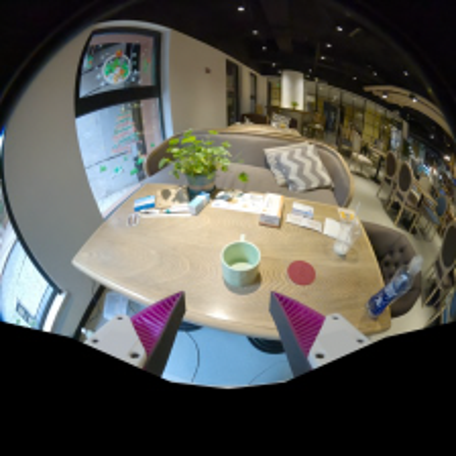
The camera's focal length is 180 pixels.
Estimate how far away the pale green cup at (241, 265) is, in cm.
47.8
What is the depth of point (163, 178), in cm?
139.3
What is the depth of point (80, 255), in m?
0.511
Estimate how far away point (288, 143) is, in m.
1.473
